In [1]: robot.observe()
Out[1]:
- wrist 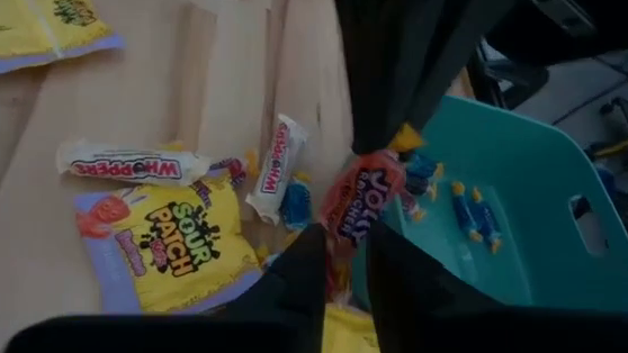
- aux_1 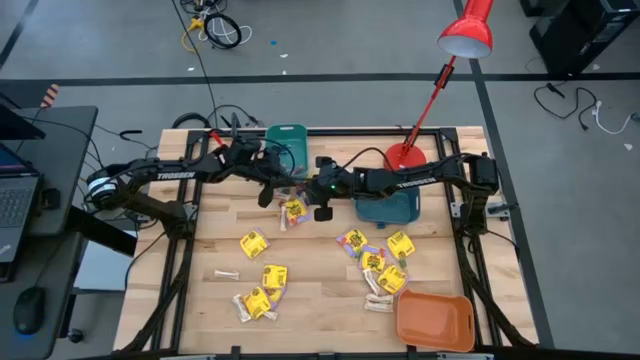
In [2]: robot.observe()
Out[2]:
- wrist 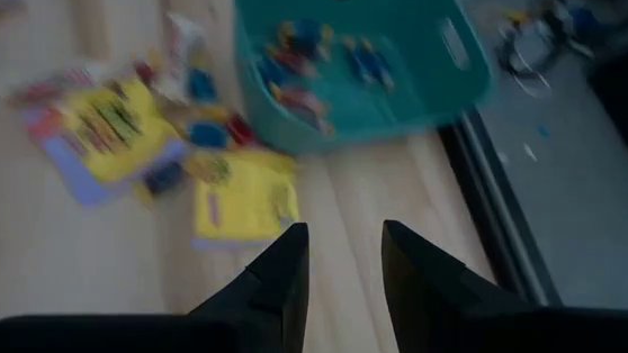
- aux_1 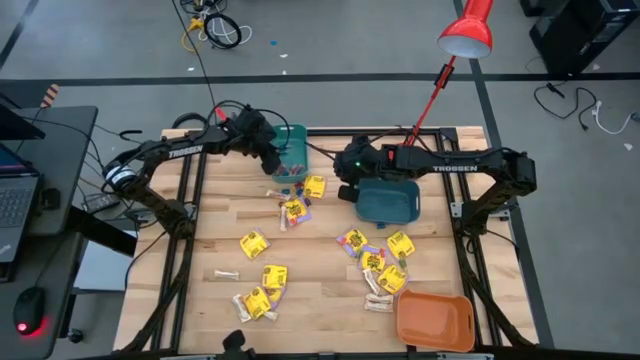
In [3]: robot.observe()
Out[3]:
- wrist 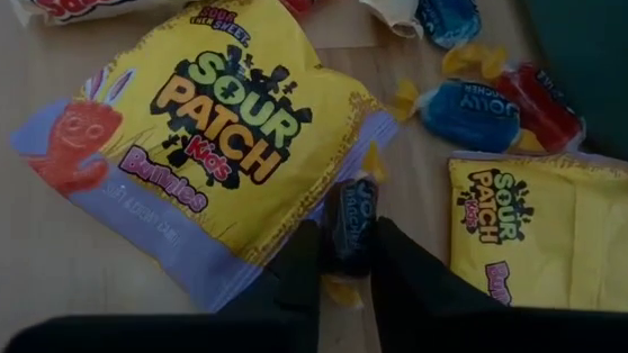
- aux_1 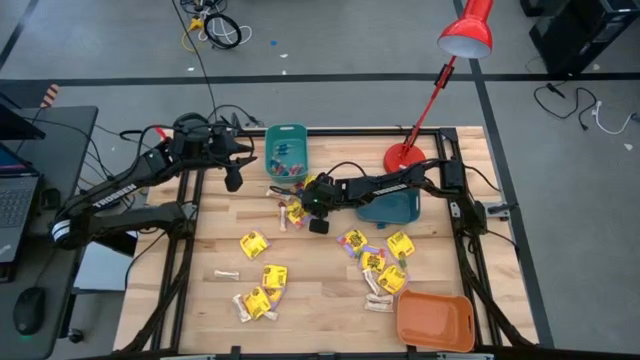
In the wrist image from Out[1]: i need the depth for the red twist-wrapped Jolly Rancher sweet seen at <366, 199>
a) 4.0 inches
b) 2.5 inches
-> a) 4.0 inches
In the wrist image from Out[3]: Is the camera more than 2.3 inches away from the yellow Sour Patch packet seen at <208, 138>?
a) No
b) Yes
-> b) Yes
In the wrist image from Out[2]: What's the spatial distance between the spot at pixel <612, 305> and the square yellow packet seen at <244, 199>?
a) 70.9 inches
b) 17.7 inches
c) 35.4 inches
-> a) 70.9 inches
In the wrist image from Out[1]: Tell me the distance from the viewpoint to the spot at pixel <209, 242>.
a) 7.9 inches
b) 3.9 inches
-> a) 7.9 inches
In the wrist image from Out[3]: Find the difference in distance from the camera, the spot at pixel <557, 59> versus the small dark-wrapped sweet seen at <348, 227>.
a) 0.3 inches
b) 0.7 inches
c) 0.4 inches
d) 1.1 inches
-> d) 1.1 inches
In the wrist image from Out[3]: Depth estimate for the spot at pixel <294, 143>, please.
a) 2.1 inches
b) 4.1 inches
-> b) 4.1 inches
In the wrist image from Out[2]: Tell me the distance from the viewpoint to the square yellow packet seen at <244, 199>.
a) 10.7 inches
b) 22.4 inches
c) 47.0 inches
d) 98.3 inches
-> a) 10.7 inches
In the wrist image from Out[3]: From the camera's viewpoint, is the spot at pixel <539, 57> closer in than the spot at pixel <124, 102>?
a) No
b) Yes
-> a) No
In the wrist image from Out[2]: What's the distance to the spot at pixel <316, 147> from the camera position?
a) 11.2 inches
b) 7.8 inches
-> a) 11.2 inches
